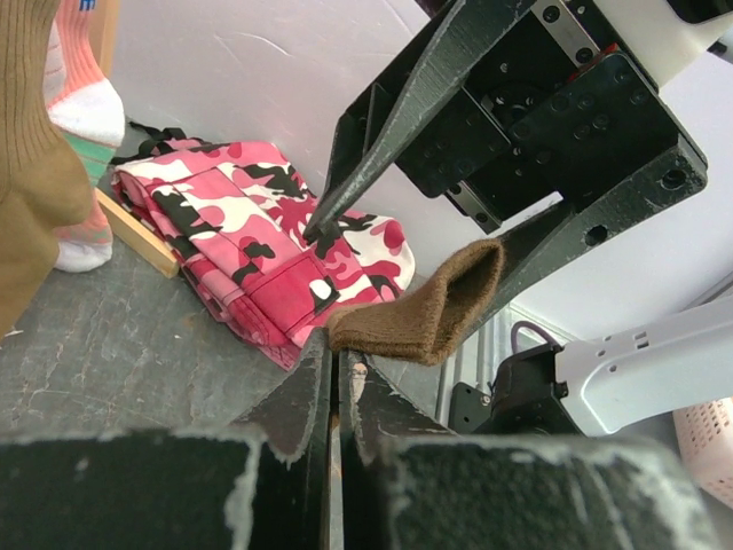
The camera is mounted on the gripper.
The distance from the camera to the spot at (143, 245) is 480 mm.
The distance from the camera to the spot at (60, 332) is 395 mm.
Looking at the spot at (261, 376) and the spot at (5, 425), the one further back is the spot at (261, 376).
